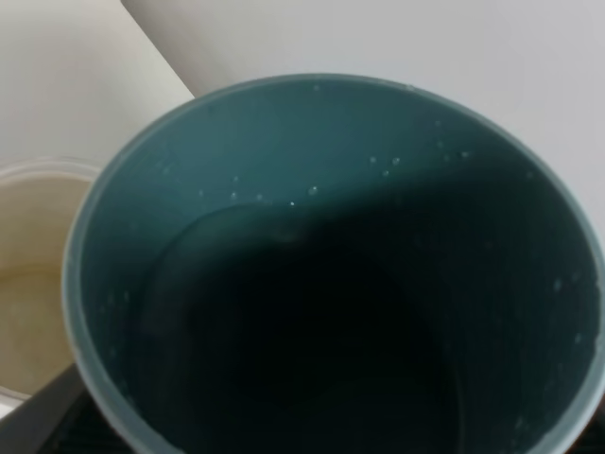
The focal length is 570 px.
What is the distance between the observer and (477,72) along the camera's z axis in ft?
1.098

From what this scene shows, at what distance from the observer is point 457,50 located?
1.090 feet

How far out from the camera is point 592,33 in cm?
31.0

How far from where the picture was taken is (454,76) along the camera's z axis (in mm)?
340

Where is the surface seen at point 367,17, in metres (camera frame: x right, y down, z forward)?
(0.039, -0.125, 0.336)

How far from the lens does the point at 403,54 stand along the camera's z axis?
34.3cm

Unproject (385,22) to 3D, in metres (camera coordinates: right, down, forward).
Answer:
(0.049, -0.121, 0.334)

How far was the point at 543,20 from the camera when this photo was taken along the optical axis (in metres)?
0.315

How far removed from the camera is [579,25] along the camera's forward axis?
311mm

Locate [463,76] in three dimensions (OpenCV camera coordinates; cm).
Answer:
(9.6, -9.1, 33.8)

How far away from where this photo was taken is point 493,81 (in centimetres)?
33.5

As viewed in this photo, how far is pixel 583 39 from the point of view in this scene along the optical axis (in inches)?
12.31
